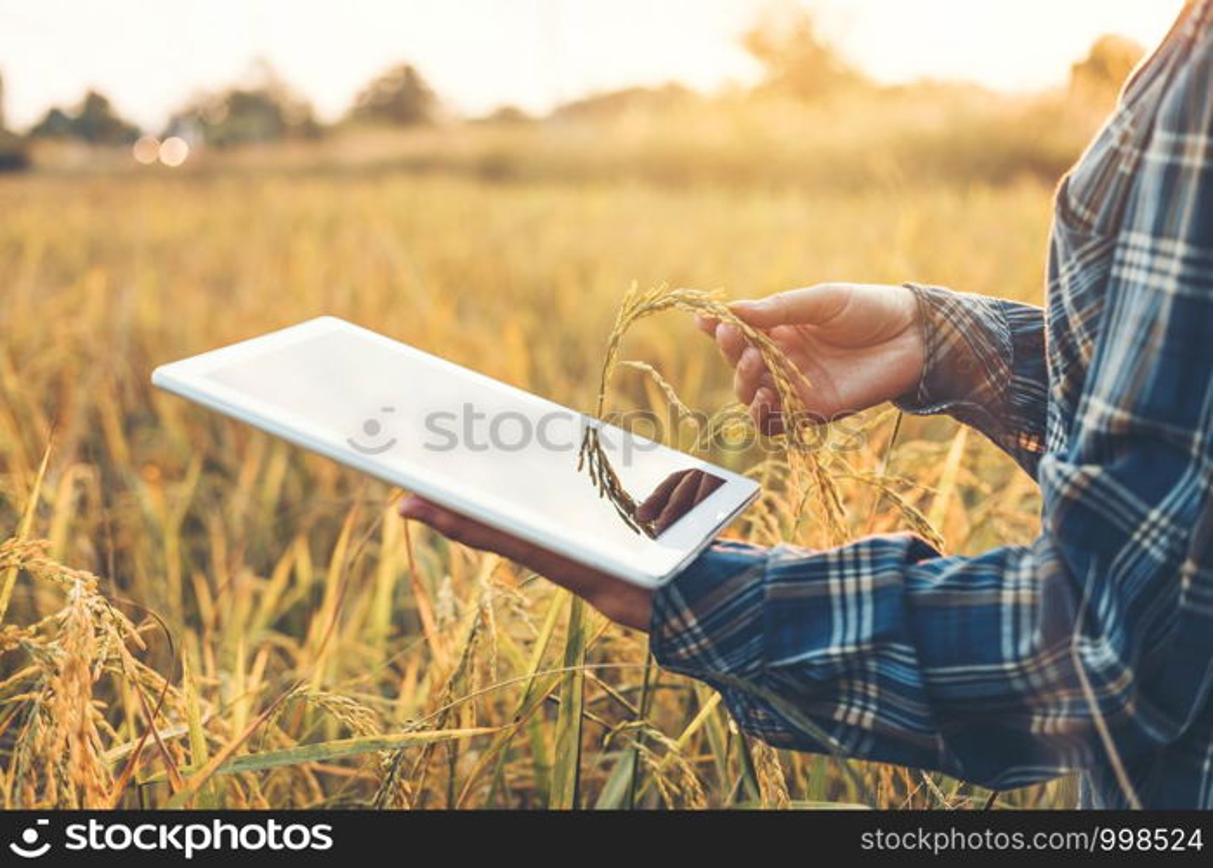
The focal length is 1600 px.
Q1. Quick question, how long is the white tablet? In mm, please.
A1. 251 mm end to end.

